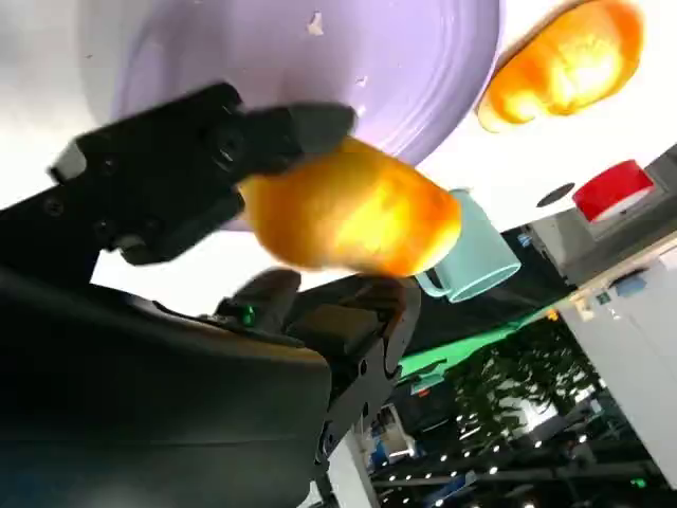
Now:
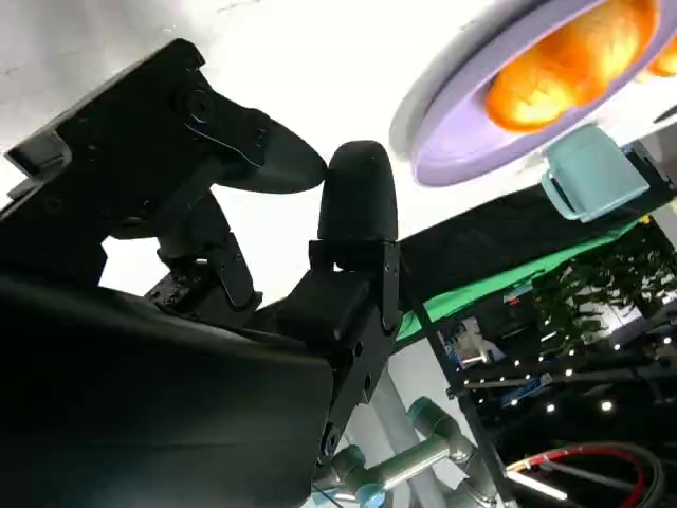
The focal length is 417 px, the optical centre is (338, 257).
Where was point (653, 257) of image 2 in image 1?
[565, 355]
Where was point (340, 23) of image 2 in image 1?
out of view
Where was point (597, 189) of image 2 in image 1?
[466, 266]
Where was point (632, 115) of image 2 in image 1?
[510, 193]
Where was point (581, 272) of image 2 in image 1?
[501, 366]
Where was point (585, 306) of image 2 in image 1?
[505, 401]
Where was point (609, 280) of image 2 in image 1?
[528, 376]
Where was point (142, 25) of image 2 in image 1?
out of view
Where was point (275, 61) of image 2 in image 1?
out of view
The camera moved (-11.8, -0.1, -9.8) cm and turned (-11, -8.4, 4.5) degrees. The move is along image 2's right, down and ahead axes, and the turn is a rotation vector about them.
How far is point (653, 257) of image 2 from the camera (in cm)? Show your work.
Match in image 1: (565, 355)
Lens distortion: small
With the camera's turn undone = (565, 355) rotated by (11, 8.4, -4.5) degrees = (650, 257)
Shift in x = 650 − 653 = -3 px, too small to triangulate
Estimated depth ≈ 356.5 cm
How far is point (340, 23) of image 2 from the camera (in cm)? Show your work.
Match in image 1: out of view, so can't triangulate
Estimated depth ≈ 18.7 cm
